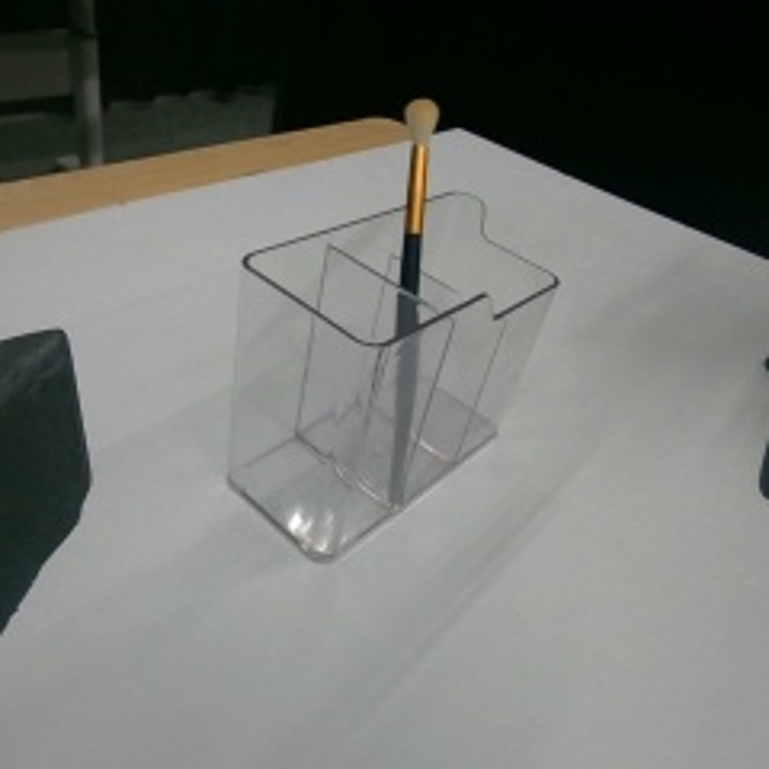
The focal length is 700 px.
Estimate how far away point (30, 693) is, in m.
0.205
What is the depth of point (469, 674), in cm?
23.6
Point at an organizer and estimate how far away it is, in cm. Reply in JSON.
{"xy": [376, 370], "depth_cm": 20.6}
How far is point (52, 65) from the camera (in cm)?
174.9
